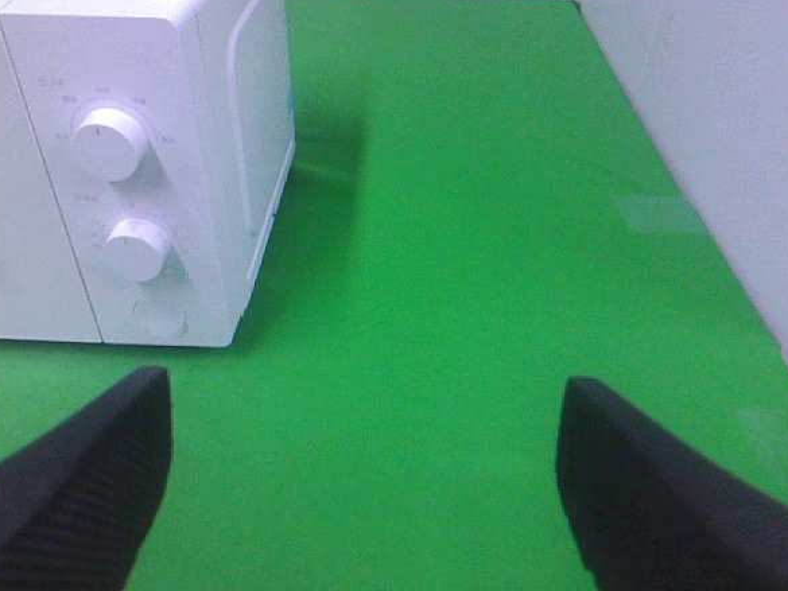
L/R offset from the gripper to the round button at (109, 140): Left: 0.134 meters.
fingertip approach distance the round button at (109, 140): 0.257 meters.
